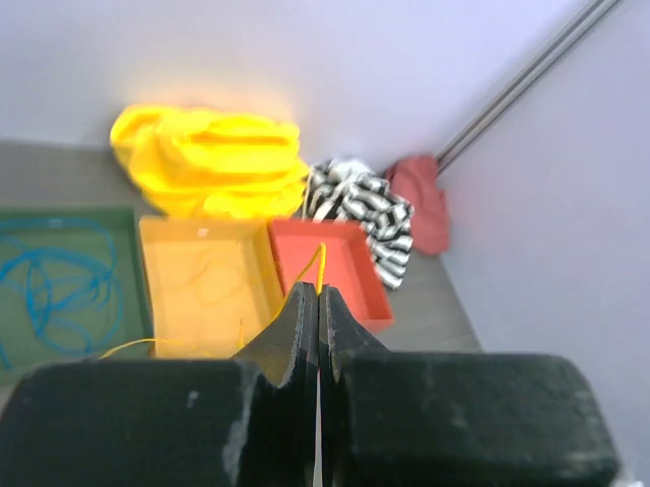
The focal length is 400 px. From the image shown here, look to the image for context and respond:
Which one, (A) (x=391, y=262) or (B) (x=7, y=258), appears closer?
(B) (x=7, y=258)

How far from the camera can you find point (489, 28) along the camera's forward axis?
650 mm

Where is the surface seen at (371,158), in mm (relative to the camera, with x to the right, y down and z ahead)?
(99, -192, 880)

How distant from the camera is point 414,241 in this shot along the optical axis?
846mm

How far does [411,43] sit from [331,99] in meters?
0.157

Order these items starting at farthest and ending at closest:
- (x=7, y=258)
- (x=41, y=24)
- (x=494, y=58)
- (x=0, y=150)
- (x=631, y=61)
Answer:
(x=494, y=58) → (x=631, y=61) → (x=0, y=150) → (x=7, y=258) → (x=41, y=24)

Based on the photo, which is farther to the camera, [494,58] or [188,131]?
[494,58]

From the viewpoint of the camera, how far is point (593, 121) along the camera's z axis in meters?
0.670

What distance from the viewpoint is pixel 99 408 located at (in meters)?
0.031

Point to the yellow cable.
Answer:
(322,266)

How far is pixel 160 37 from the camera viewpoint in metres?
0.508

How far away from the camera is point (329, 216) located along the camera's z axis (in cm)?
74.7

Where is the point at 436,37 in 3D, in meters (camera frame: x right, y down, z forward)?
(0.177, -0.335, 0.635)

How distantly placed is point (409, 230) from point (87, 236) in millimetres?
581

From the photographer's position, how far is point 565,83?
708mm

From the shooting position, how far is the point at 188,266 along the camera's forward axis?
0.599 metres

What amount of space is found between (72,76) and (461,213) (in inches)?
30.03

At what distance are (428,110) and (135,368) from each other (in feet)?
2.735
